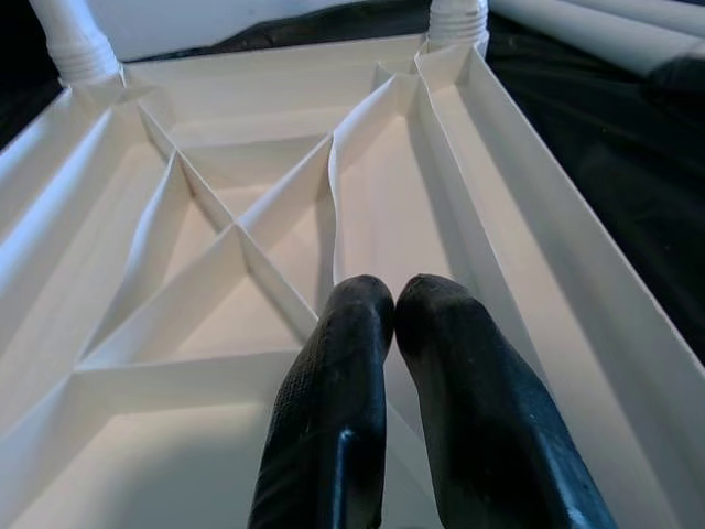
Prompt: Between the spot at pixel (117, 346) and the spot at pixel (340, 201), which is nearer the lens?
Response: The spot at pixel (117, 346)

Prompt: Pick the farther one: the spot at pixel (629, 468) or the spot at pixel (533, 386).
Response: The spot at pixel (629, 468)

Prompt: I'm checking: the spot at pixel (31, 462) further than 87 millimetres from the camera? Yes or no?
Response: Yes

